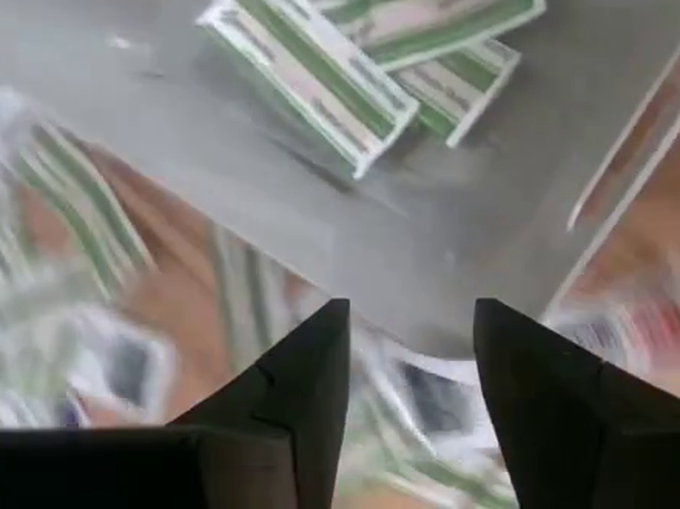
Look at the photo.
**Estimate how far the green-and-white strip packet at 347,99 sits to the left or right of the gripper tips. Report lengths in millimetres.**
18 left

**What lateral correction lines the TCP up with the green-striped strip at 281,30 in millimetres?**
41 left

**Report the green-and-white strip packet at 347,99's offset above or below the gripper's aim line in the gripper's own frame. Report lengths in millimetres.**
38 up

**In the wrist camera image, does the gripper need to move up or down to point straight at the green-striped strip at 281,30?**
up

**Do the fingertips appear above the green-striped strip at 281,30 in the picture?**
no

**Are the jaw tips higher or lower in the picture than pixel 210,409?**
higher

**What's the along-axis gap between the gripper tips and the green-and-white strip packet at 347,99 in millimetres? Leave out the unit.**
84

